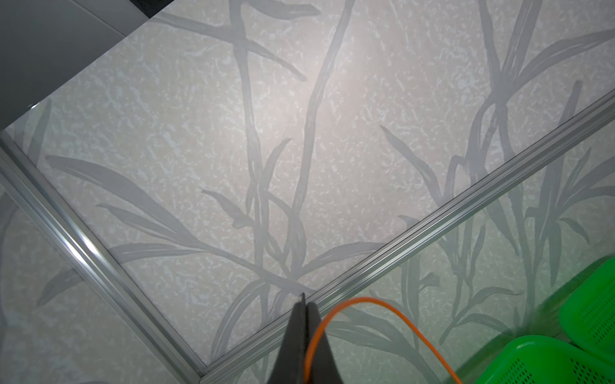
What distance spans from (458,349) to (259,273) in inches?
19.02

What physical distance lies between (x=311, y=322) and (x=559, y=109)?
64.2cm

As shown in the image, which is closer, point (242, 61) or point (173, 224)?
point (242, 61)

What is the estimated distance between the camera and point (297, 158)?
40.7cm

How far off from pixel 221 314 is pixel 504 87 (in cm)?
69.8

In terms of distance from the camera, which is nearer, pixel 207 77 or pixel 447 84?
pixel 207 77

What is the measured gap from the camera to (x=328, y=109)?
0.396 meters

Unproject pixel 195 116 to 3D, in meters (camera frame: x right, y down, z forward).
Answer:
(-0.194, -0.123, 0.379)

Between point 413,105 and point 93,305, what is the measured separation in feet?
2.165

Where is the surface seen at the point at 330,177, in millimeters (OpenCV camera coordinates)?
(47, -25, 417)

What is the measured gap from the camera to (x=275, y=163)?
1.328ft

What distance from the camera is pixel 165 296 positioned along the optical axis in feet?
1.392

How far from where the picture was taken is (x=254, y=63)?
14.66 inches

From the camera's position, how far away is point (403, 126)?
41.3cm

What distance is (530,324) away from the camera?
494mm

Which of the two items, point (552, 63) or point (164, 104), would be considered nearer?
point (164, 104)

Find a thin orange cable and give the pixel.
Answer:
[383, 304]

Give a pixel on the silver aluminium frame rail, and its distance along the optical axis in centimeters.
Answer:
[399,259], 40.6 centimeters

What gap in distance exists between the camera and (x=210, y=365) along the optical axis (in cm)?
44.1
